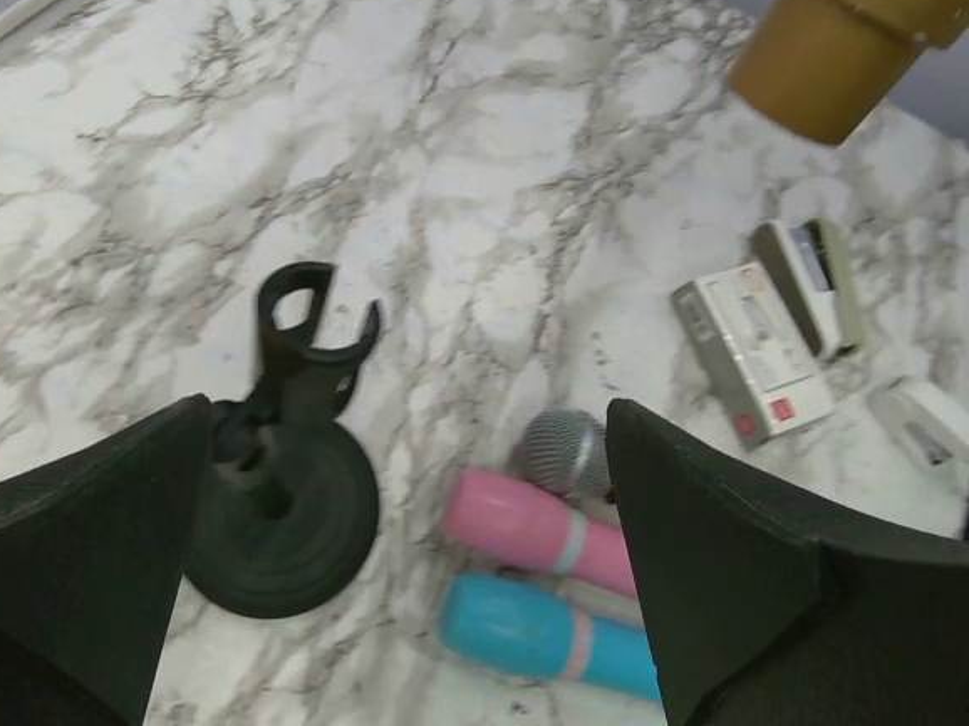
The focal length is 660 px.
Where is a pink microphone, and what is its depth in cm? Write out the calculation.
Location: (497, 515)
Endpoints: (534, 568), (561, 501)
Size in pixels = √((561 - 534)² + (568 - 501)²) = 72 px
Real size ≈ 3.7 cm
Depth = focal length · real size / size in pixels = 660 · 3.7 / 72 = 33.9 cm
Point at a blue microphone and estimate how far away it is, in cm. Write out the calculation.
Location: (512, 626)
Endpoints: (546, 677), (561, 600)
Size in pixels = √((561 - 546)² + (677 - 600)²) = 78 px
Real size ≈ 3.7 cm
Depth = focal length · real size / size in pixels = 660 · 3.7 / 78 = 31.3 cm
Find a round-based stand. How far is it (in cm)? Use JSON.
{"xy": [285, 520], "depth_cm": 34.2}
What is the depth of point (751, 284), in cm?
43.5
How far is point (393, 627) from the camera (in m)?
0.348
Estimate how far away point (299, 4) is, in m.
0.500
